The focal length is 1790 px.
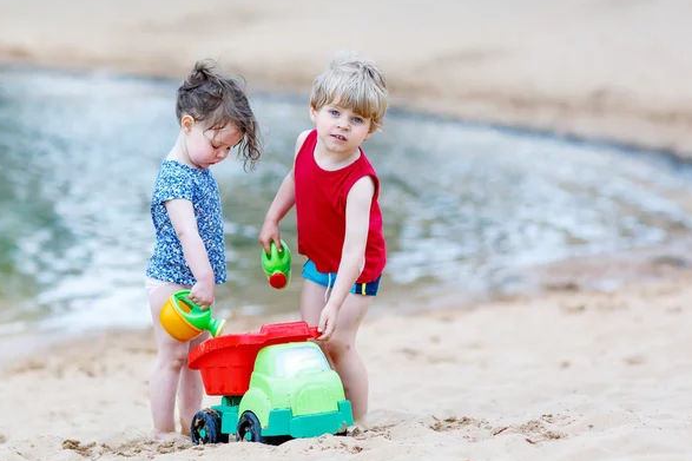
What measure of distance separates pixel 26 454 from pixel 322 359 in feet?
4.09

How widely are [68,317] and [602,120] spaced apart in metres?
22.8

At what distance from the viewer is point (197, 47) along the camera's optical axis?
45963mm

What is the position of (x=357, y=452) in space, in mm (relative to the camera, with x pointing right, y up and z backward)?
(35, -657, -5297)

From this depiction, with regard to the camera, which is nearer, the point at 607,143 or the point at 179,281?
the point at 179,281

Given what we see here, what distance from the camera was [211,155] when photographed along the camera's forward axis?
6269 millimetres

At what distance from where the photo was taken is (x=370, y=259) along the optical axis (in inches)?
254

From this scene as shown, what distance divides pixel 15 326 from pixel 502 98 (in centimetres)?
2650

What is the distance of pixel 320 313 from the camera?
667cm

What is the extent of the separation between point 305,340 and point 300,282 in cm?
843

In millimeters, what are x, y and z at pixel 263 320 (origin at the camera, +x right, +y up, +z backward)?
(-568, -616, -12289)

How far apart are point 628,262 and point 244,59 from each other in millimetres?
29648

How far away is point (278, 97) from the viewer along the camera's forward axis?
40.1 meters

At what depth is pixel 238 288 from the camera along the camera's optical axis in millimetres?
13835

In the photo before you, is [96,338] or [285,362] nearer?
[285,362]

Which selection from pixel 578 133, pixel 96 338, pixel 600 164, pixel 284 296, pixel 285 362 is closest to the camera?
pixel 285 362

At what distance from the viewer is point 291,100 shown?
39.5 metres

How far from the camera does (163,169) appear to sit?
6.21 metres

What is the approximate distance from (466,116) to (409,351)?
27421mm

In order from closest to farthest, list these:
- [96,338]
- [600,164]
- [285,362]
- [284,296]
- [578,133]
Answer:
[285,362] → [96,338] → [284,296] → [600,164] → [578,133]

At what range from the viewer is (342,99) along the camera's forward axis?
5.96 m

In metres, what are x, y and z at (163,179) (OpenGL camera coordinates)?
(-0.63, 0.17, -6.12)

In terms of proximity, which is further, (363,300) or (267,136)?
(267,136)
